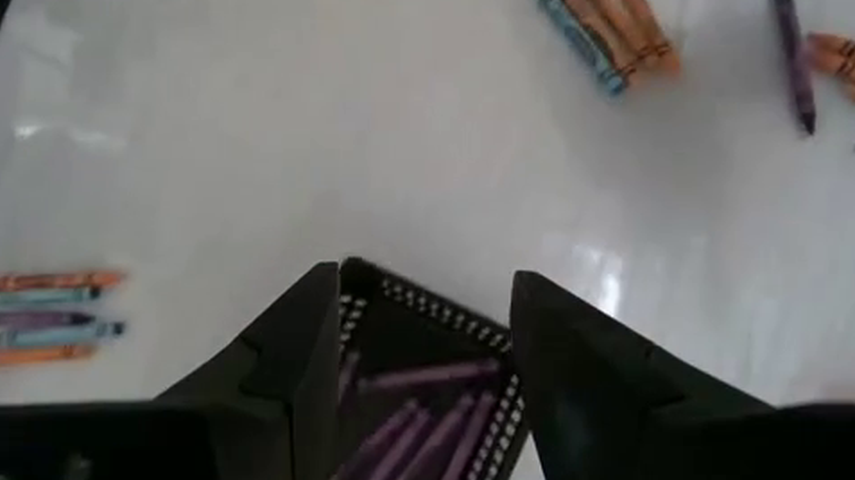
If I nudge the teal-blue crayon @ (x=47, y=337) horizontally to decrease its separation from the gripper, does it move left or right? Right
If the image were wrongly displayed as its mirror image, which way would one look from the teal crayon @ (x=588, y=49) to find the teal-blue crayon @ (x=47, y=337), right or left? Right
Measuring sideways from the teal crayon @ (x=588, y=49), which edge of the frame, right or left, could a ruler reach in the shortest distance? Right
